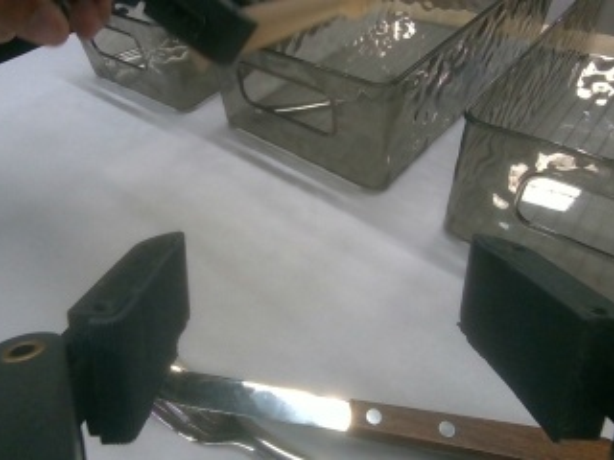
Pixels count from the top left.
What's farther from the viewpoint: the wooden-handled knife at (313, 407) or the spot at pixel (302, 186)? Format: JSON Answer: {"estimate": "spot at pixel (302, 186)"}
